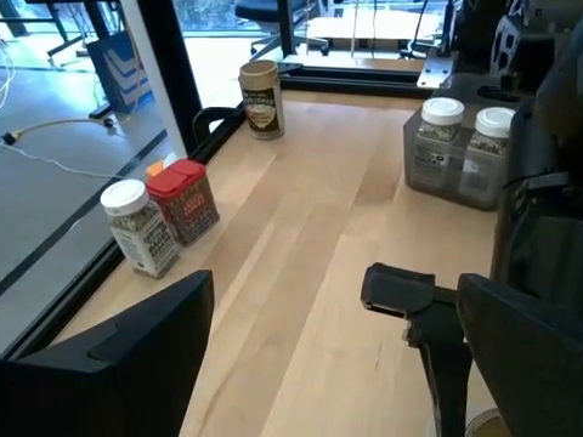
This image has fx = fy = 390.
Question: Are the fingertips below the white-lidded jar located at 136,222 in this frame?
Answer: yes

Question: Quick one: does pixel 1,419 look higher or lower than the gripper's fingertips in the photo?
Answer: lower

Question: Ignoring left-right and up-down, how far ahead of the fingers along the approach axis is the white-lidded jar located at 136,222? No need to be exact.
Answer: 27 cm

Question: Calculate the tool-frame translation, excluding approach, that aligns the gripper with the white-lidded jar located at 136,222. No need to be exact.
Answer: 17 cm to the left; 8 cm down

